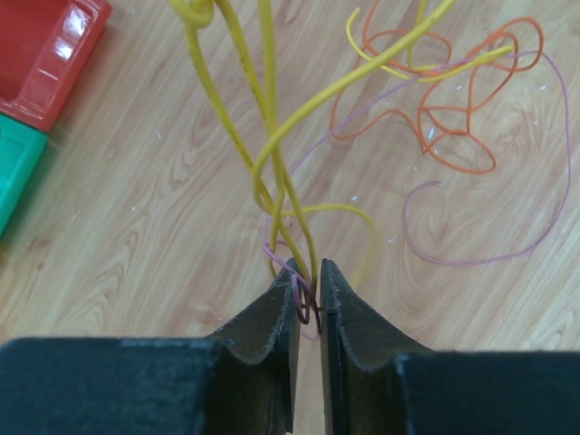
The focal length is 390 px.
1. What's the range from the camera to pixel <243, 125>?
12.4 in.
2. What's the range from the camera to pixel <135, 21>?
14.2 in.
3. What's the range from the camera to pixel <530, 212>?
9.7 in.
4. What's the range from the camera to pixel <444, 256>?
10.1 in.
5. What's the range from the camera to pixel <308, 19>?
12.3 in.
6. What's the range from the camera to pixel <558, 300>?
9.2 in.
